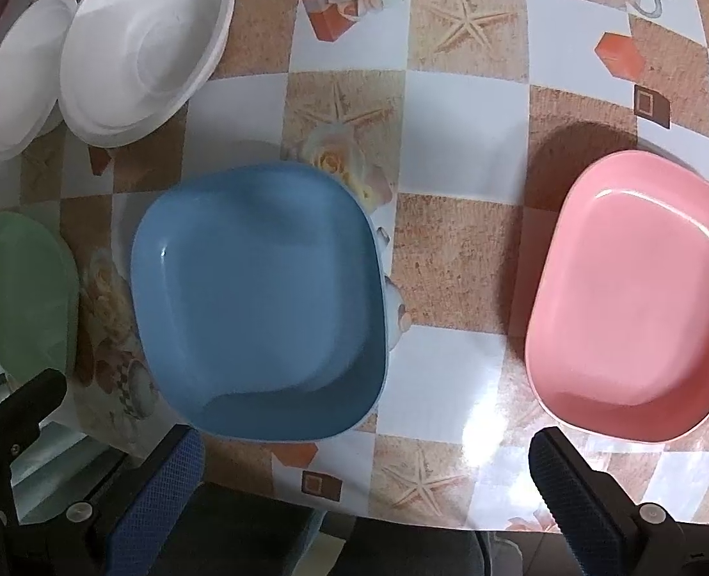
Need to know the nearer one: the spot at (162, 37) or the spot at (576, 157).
the spot at (576, 157)
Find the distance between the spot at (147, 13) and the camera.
It's roughly 0.227 m from the lens.
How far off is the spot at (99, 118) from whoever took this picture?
Looks like 0.226 m.
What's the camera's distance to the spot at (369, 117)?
It's roughly 0.209 m from the lens.
